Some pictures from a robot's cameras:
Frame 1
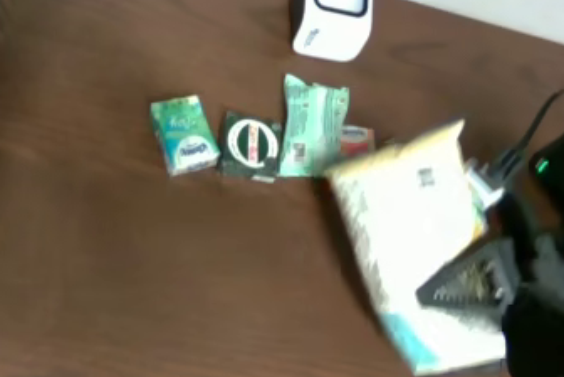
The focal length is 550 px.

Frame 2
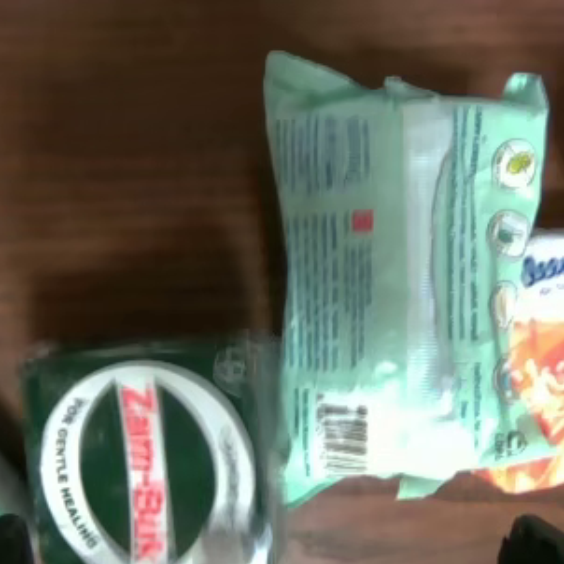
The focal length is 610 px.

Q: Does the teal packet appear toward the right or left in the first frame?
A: left
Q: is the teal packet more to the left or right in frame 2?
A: right
